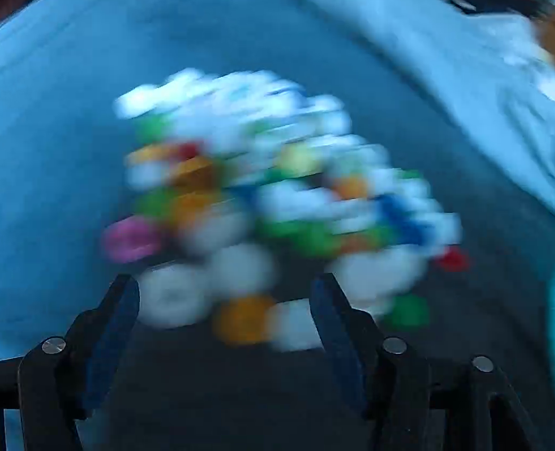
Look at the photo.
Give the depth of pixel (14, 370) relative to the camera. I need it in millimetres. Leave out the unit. 57
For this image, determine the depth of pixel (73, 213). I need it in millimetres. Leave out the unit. 197
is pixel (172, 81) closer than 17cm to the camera Nope
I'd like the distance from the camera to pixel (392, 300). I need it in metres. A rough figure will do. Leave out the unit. 0.22
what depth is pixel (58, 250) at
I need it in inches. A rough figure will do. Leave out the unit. 7
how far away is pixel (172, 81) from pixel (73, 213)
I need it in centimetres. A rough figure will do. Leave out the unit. 21
